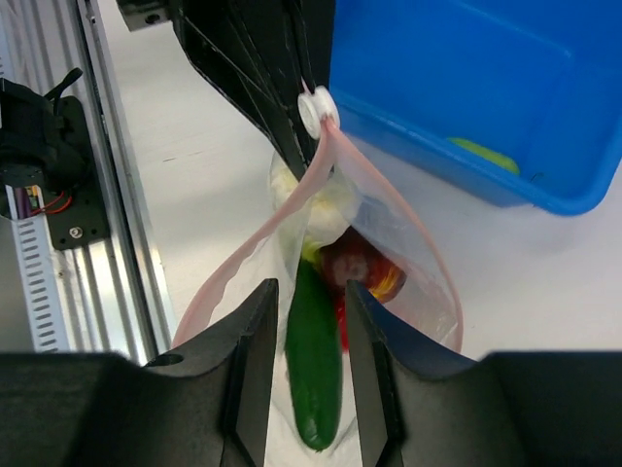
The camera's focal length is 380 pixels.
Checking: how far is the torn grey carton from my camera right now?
I can't see the torn grey carton here.

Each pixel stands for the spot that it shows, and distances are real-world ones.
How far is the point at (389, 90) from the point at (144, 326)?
437 mm.

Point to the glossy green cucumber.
(313, 390)

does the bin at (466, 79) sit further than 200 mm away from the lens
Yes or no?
Yes.

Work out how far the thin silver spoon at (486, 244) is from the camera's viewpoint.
I don't see the thin silver spoon anywhere in the frame.

